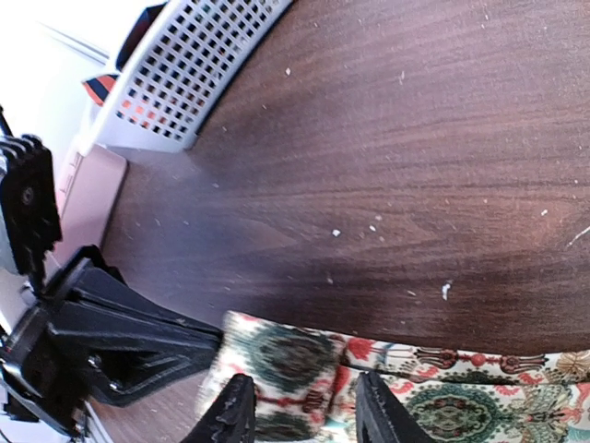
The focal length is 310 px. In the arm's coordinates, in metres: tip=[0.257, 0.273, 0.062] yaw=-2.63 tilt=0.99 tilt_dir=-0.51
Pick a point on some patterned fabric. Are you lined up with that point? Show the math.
Patterned fabric: pixel (289, 360)
Where the gripper would land if lowered straight down: (376, 370)
Gap right in the picture ≈ -0.014 m
Gap up in the picture ≈ 0.009 m
Picture right, in the arm's axes = (cos(yaw), sin(yaw)) = (cos(-2.63), sin(-2.63)) = (-0.872, -0.490)
Picture up, in the arm's axes = (-sin(yaw), cos(yaw)) = (0.490, -0.872)
Move = gap right × picture right + gap up × picture up = -0.014 × (-0.872, -0.490) + 0.009 × (0.490, -0.872) = (0.017, -0.001) m
Target = tip + move = (0.257, 0.273) + (0.017, -0.001) = (0.274, 0.272) m
Length of the move = √(0.017² + (-0.001)²) = 0.017 m
Lined up (within 0.02 m)? 0.017 < 0.02, so yes
